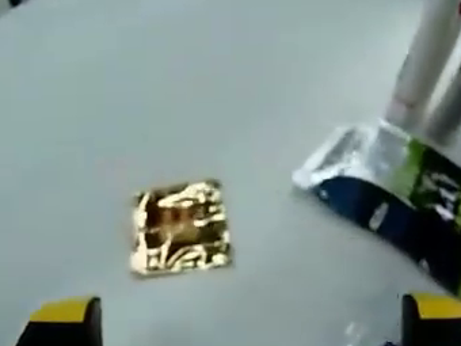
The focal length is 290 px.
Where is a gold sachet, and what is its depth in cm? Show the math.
Position in the image: (179, 229)
Endpoints: (133, 234), (226, 222)
Apparent size = √((226 - 133)² + (234 - 222)²) = 94 px
True size ≈ 6.2 cm
Depth = focal length × true size / apparent size = 290 × 6.2 / 94 = 19.1 cm
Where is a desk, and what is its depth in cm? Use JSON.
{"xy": [52, 114], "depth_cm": 24.5}
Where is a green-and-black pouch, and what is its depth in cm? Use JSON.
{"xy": [406, 202], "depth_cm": 18.7}
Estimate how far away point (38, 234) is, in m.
0.17
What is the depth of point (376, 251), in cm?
17.0
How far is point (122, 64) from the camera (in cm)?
29.1
